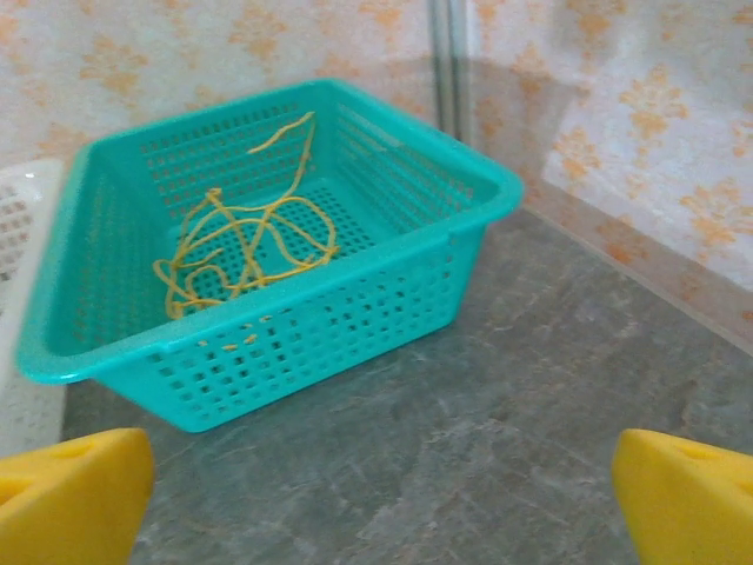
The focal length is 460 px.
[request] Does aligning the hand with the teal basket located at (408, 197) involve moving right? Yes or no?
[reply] yes
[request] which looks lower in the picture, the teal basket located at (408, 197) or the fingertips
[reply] the fingertips
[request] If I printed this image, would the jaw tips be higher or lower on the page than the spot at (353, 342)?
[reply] lower
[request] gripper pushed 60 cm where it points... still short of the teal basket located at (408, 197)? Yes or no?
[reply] no
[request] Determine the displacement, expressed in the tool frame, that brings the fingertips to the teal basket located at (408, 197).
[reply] right by 2.1 cm, down by 2.8 cm and forward by 28.5 cm
